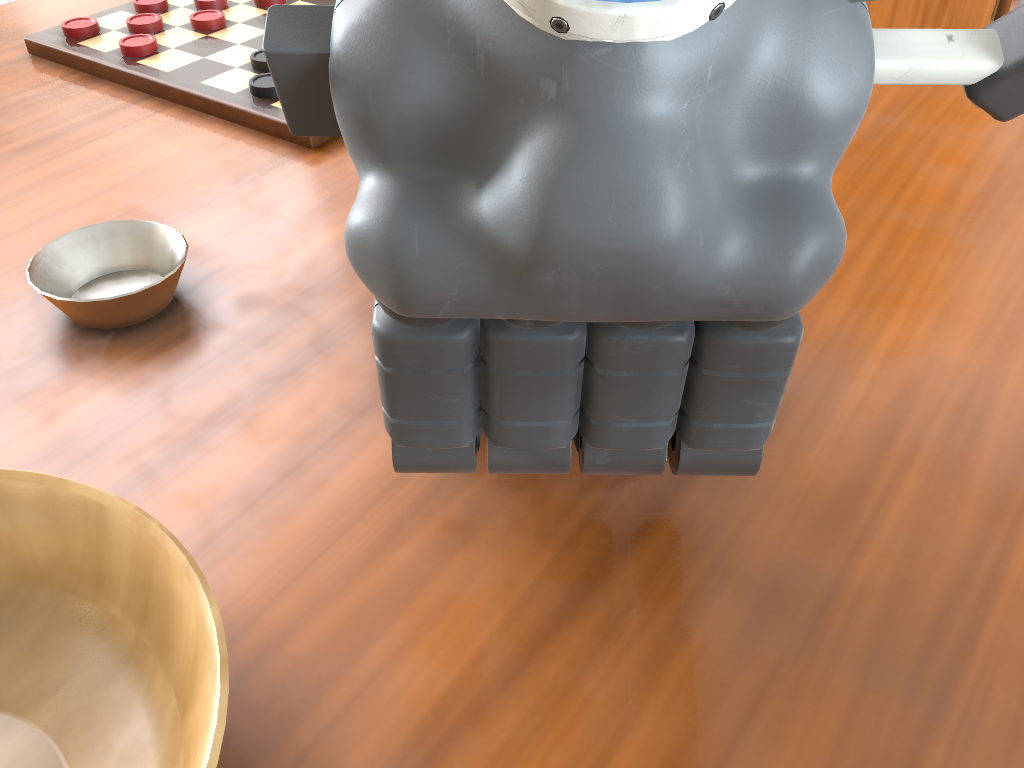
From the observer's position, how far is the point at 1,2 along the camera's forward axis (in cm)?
281.2

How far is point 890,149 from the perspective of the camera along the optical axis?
2.049ft

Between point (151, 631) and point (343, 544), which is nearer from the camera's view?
point (151, 631)

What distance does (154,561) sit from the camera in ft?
0.942

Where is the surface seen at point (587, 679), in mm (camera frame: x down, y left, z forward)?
(97, -25, 316)

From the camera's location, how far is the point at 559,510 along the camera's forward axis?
0.375 metres

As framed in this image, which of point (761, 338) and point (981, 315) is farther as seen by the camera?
point (981, 315)

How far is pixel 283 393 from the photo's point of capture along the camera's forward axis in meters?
0.430

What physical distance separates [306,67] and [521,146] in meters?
0.058

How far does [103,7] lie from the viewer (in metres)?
0.837

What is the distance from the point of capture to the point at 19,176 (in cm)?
59.1

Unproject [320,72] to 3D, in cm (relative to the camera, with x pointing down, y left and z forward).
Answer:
(-7.2, 4.4, 22.2)

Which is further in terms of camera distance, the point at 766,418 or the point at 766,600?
the point at 766,600

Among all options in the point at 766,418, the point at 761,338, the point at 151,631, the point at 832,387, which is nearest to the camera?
the point at 761,338

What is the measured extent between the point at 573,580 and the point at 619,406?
10.6cm

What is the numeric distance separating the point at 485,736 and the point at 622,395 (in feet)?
0.394

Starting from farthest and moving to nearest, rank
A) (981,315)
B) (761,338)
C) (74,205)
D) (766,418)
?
(74,205) > (981,315) > (766,418) > (761,338)

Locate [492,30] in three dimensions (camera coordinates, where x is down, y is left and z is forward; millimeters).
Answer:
(-72, 4, 195)

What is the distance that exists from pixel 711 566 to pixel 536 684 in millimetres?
82

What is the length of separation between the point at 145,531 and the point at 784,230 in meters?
0.202

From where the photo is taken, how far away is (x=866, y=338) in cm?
46.3

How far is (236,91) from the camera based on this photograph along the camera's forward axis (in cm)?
65.8

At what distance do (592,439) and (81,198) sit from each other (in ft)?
1.387
